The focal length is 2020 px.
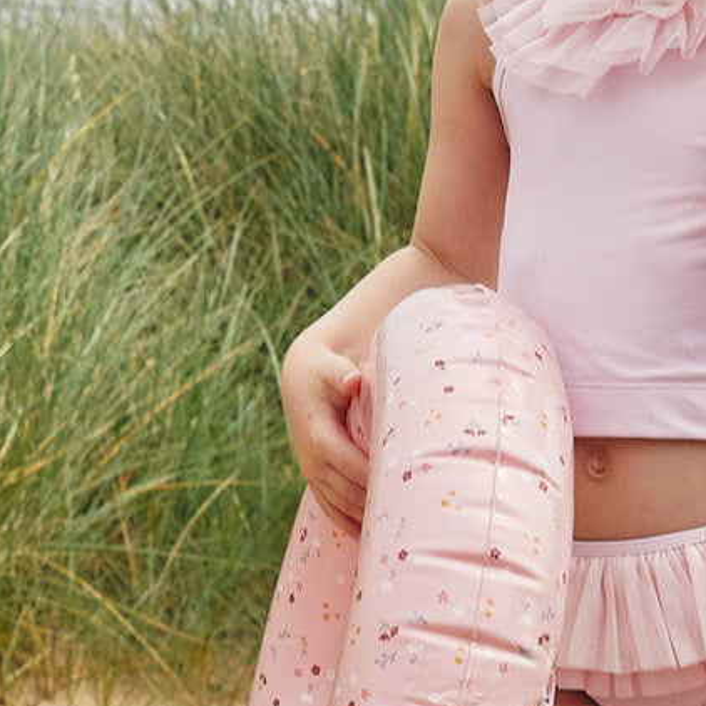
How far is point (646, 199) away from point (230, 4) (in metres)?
4.34

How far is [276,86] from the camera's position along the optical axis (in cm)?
600

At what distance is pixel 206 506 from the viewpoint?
4777 mm

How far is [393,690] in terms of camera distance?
6.44 feet

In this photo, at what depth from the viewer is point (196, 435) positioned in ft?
16.3

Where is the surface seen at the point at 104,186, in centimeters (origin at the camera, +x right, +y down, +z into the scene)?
(-69, -46, 571)

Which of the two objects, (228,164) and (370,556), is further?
(228,164)

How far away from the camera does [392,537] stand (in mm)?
2017

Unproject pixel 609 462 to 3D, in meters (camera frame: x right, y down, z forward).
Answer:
(0.28, 0.12, 2.23)

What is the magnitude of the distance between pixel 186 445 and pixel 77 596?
45 centimetres

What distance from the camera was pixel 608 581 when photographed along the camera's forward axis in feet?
7.25

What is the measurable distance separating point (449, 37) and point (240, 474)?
8.66 ft

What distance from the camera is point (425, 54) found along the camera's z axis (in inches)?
227

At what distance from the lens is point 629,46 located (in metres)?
2.20

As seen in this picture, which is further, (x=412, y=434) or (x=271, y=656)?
(x=271, y=656)

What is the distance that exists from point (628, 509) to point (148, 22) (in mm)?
4555

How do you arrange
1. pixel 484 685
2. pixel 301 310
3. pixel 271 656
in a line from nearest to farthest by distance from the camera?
pixel 484 685 < pixel 271 656 < pixel 301 310

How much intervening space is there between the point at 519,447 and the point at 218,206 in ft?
12.9

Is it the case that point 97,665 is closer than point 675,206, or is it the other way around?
point 675,206

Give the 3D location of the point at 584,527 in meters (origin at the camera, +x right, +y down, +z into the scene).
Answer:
(0.26, 0.20, 2.25)

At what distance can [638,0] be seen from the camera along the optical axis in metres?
2.22

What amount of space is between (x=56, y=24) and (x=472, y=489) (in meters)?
4.90

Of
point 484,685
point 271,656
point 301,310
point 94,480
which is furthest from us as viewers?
point 301,310
